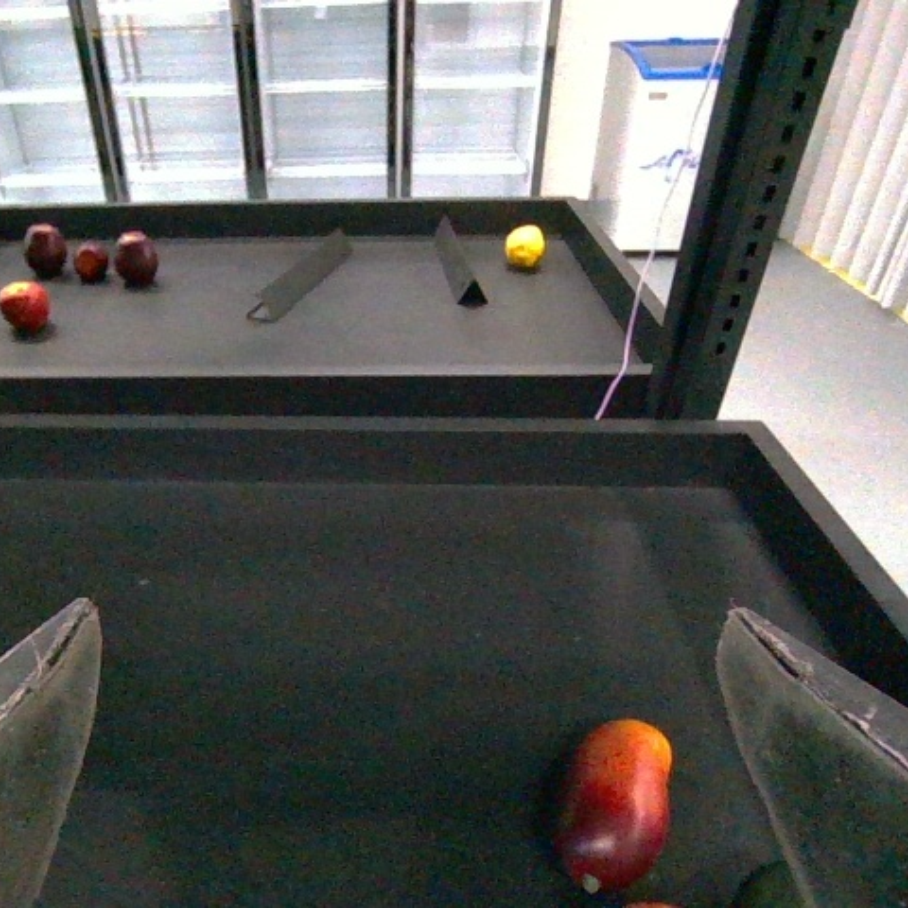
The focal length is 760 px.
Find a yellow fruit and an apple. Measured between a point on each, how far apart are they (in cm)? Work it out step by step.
Yellow fruit: pixel (524, 244), depth ≈ 132.3 cm
Apple: pixel (25, 303), depth ≈ 113.6 cm
Offset across the image ≈ 81.2 cm
Depth offset = 132.3 - 113.6 = 18.7 cm
Straight-line distance = sqrt(offset across the image^2 + depth offset^2) = sqrt(81.2^2 + 18.7^2) = 83.3 cm
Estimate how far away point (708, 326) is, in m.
0.75
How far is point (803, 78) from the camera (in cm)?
61.7
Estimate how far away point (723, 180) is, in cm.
69.2
